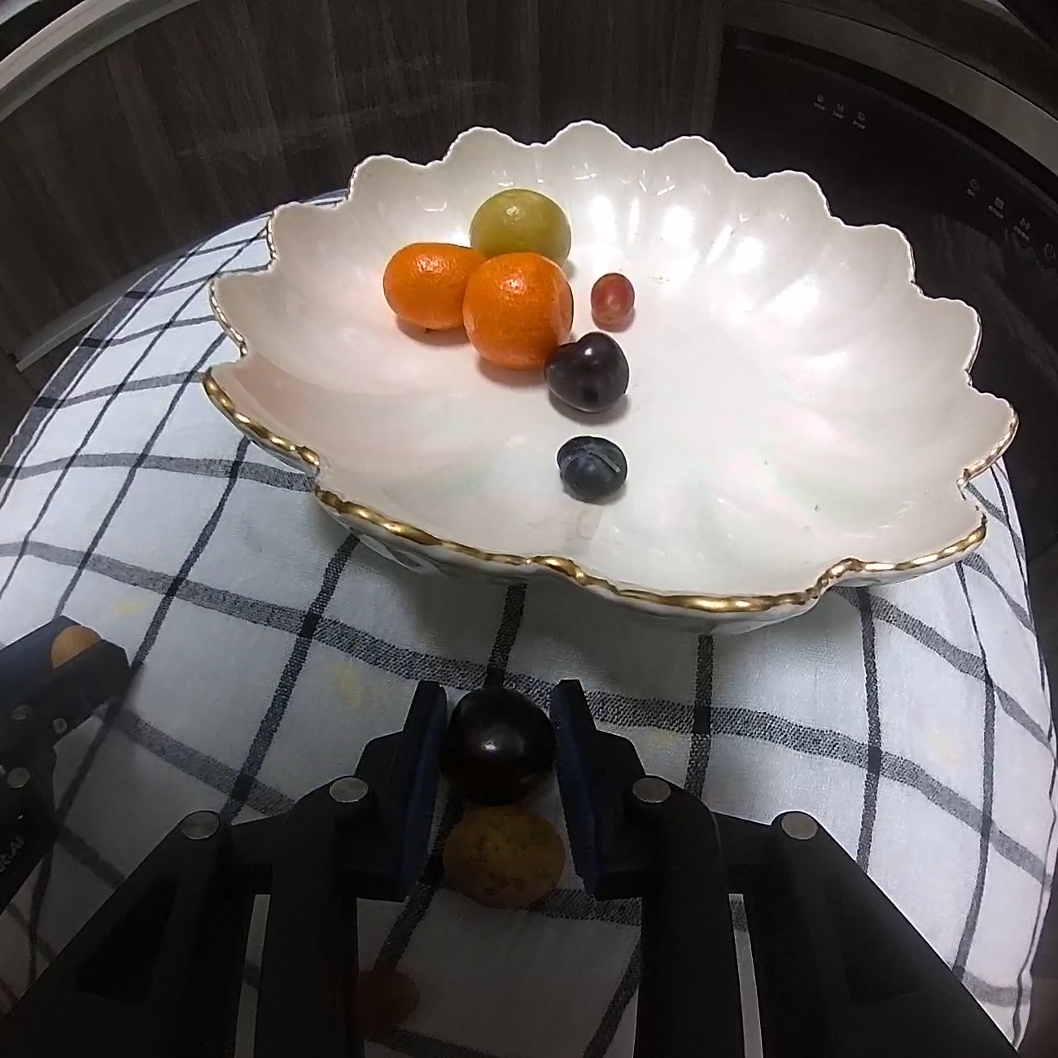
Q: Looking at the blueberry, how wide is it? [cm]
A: 2.0
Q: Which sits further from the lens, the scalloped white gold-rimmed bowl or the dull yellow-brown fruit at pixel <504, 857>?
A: scalloped white gold-rimmed bowl
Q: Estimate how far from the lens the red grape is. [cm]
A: 18.5
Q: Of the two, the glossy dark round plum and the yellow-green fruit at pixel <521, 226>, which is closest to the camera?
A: glossy dark round plum
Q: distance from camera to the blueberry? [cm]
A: 14.5
